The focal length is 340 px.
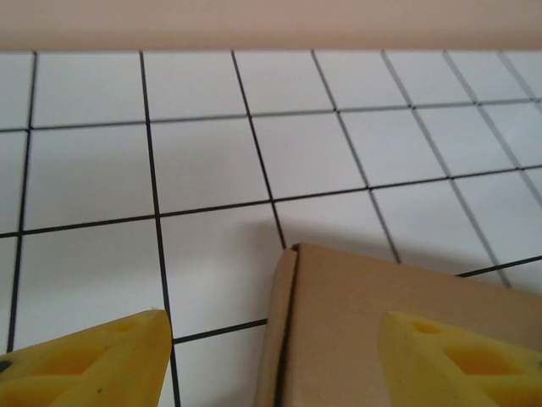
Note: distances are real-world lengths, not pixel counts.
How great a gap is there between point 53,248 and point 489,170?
1.423 ft

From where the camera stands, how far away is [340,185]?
325 millimetres

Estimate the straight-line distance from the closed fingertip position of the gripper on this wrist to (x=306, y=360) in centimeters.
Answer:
11.4

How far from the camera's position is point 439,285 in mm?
233

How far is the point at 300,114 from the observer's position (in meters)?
0.358

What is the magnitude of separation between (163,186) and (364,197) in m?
0.187

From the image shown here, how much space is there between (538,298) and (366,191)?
157mm

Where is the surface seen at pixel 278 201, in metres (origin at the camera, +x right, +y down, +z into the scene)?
(0.008, -0.004, 0.305)

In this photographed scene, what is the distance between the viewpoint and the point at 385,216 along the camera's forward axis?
31.8 centimetres

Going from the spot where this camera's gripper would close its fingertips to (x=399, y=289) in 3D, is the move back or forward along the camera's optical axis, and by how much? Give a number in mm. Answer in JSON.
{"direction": "forward", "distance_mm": 132}

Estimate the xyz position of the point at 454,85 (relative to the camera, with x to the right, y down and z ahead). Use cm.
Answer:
(24.1, -15.6, 43.3)

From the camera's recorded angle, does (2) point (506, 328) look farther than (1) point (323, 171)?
No

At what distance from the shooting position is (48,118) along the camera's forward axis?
0.301 metres

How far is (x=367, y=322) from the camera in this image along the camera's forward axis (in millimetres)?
210

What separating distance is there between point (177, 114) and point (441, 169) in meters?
0.283

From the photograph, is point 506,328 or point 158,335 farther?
point 506,328

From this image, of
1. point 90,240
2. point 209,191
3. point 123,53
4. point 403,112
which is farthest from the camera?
point 403,112

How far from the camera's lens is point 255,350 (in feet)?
0.796

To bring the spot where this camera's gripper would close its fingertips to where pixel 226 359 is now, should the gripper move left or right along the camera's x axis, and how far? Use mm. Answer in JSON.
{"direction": "left", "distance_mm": 32}

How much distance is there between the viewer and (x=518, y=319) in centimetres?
23.4

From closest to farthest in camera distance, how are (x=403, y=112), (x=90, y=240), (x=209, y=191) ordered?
1. (x=90, y=240)
2. (x=209, y=191)
3. (x=403, y=112)

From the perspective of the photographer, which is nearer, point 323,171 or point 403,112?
point 323,171

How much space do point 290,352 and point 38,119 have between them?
0.293m

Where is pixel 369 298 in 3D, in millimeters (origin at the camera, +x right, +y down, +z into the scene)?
(66, 60, 218)

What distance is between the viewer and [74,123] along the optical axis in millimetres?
303

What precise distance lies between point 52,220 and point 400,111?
0.369m

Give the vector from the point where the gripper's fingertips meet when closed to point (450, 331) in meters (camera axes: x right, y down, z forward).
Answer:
(0.041, -0.005, -0.016)
